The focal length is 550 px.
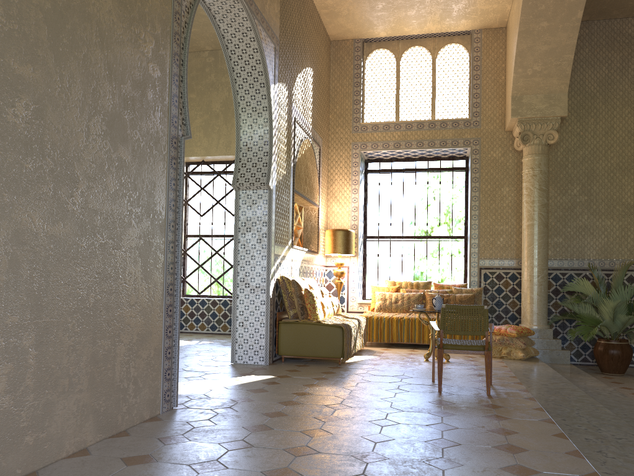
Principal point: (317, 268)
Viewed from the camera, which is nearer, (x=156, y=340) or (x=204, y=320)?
(x=156, y=340)

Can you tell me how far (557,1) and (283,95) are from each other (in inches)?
230

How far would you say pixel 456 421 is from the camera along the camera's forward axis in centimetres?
592

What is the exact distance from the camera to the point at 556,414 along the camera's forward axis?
6320 millimetres

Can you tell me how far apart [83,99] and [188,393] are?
3.93m

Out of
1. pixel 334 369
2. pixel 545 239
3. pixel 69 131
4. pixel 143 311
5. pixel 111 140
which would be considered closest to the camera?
pixel 69 131

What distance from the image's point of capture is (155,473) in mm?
4134

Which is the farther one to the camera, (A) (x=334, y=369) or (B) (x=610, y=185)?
(B) (x=610, y=185)

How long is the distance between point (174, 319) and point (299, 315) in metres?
4.09

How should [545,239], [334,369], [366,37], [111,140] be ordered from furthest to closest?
[366,37]
[545,239]
[334,369]
[111,140]

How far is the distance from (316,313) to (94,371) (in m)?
5.54

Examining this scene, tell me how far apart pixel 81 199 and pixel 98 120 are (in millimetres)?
754

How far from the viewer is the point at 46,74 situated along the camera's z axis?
418cm

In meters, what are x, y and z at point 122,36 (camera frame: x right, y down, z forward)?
(-1.83, -2.19, 5.17)

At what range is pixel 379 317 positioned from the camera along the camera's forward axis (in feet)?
42.4

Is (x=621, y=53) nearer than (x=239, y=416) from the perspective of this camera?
No

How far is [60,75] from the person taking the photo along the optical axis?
4329 mm

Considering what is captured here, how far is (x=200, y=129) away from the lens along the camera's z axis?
1548 cm

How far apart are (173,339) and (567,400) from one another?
510cm

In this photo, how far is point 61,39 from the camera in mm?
4338

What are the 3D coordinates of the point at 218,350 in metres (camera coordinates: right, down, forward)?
(-2.09, 1.73, 11.62)

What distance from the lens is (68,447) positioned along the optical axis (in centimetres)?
448

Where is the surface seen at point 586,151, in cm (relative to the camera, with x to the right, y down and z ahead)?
(652, -283, 1325)
